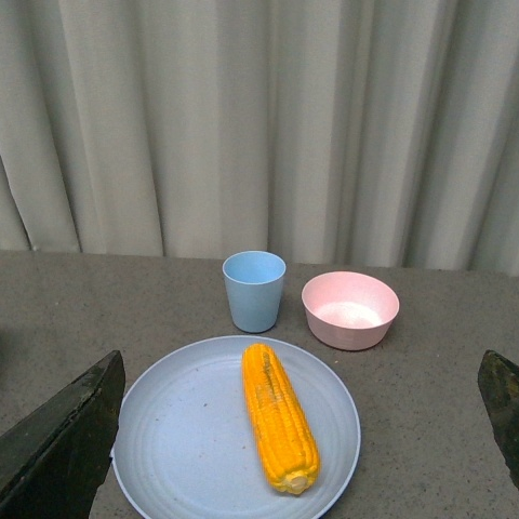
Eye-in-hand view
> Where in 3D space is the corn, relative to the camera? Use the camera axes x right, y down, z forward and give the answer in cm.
(2.4, 14.9, 34.8)
